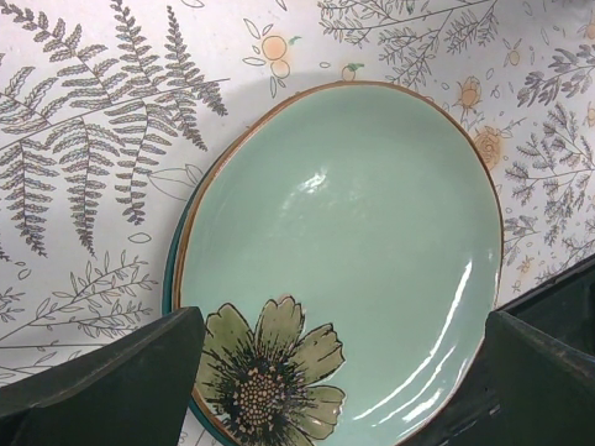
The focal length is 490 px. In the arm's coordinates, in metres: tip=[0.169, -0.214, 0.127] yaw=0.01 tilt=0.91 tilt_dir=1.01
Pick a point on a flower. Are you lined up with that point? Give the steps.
Flower: at (259, 376)
Going straight down, the gripper lands at: (233, 278)
Gap right in the image ≈ 0.012 m
Gap up in the image ≈ -0.051 m
Image right, in the arm's axes = (cos(yaw), sin(yaw)) = (cos(0.01), sin(0.01)) = (1.000, 0.010)
Image up, in the arm's axes = (-sin(yaw), cos(yaw)) = (-0.010, 1.000)
Move = gap right * image right + gap up * image up = 0.012 * (1.000, 0.010) + (-0.051) * (-0.010, 1.000) = (0.013, -0.051) m
New position = tip + move = (0.169, -0.214) + (0.013, -0.051) = (0.182, -0.265) m
Length of the move = sqrt(0.013^2 + (-0.051)^2) = 0.053 m
Lined up (within 0.02 m)? 0.053 >= 0.02, so no
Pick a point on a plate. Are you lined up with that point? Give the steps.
Plate: at (336, 252)
Going straight down, the gripper lands at: (233, 278)
Gap right in the image ≈ 0.062 m
Gap up in the image ≈ 0.006 m
Image right, in the arm's axes = (cos(yaw), sin(yaw)) = (cos(0.01), sin(0.01)) = (1.000, 0.010)
Image up, in the arm's axes = (-sin(yaw), cos(yaw)) = (-0.010, 1.000)
Move = gap right * image right + gap up * image up = 0.062 * (1.000, 0.010) + 0.006 * (-0.010, 1.000) = (0.062, 0.007) m
New position = tip + move = (0.169, -0.214) + (0.062, 0.007) = (0.231, -0.207) m
Length of the move = sqrt(0.062^2 + 0.007^2) = 0.062 m
Lined up (within 0.02 m)? 0.062 >= 0.02, so no
